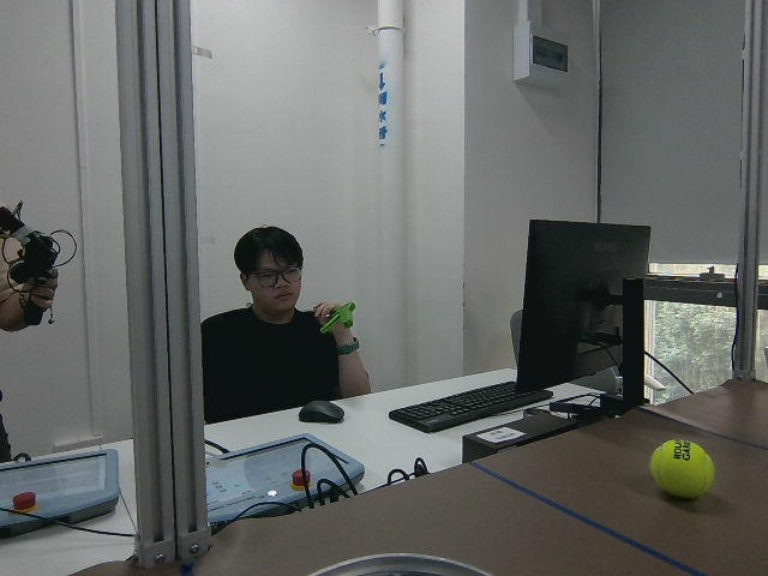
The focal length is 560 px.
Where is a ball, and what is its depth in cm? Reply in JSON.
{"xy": [681, 465], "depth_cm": 65.3}
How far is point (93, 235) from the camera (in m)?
2.241
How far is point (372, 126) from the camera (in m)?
2.900
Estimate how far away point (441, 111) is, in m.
2.521
